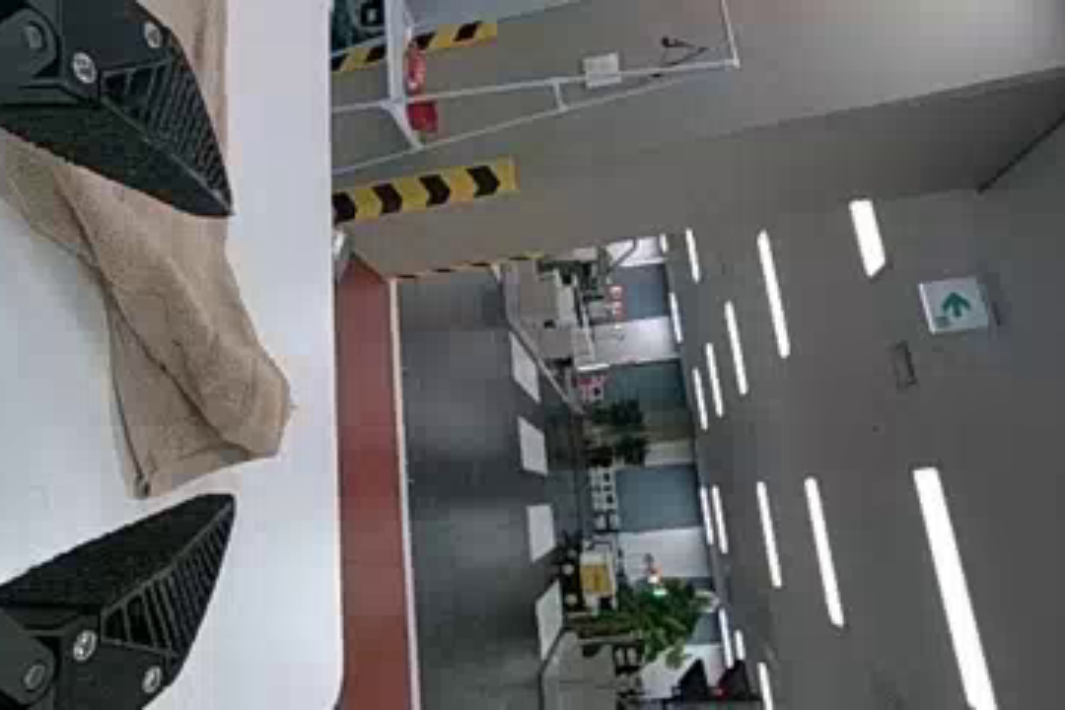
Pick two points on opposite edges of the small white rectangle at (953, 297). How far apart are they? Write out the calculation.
Physical size ~ 21.9 cm
Opposite edges: (951, 279), (958, 328)
Size in the image = sqrt((958 - 951)**2 + (328 - 279)**2) = 49 px
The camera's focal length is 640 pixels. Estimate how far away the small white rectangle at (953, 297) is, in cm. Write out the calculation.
Depth = focal length * physical size / size in the image = 640 * 21.9 / 49 = 286.0 cm
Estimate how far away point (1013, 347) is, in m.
2.655
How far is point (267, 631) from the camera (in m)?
0.467
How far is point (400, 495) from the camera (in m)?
3.162
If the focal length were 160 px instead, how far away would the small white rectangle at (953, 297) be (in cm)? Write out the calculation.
Depth = focal length * physical size / size in the image = 160 * 21.9 / 49 = 71.5 cm
